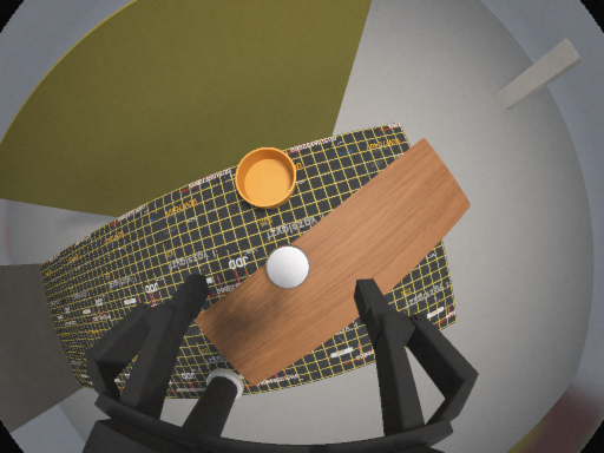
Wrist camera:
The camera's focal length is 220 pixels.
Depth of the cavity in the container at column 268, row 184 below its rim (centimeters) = 5
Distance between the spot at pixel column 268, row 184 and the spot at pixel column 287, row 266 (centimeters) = 17
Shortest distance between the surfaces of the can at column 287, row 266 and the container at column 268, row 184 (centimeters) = 7
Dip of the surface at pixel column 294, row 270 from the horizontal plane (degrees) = 0
